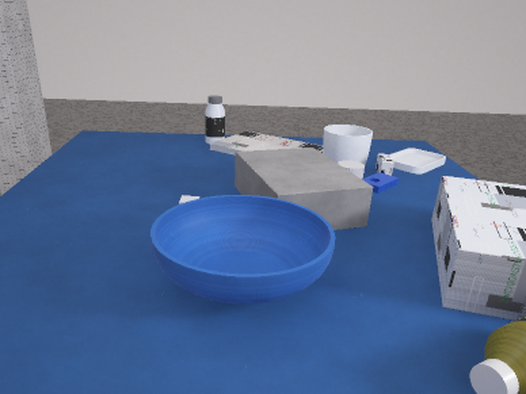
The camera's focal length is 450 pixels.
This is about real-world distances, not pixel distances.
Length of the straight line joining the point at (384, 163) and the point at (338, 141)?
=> 3.7 inches.
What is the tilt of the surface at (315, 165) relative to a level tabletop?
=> 0 degrees.
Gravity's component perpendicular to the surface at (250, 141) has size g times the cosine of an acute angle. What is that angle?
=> 0 degrees.
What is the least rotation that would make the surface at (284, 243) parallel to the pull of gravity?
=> 54 degrees.
